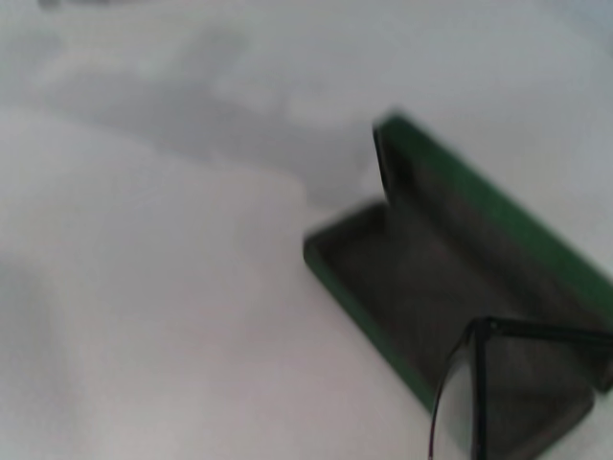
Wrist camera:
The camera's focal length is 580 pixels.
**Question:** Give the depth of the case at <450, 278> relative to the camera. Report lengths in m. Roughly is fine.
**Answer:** 0.30 m

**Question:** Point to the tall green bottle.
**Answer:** tall green bottle not found

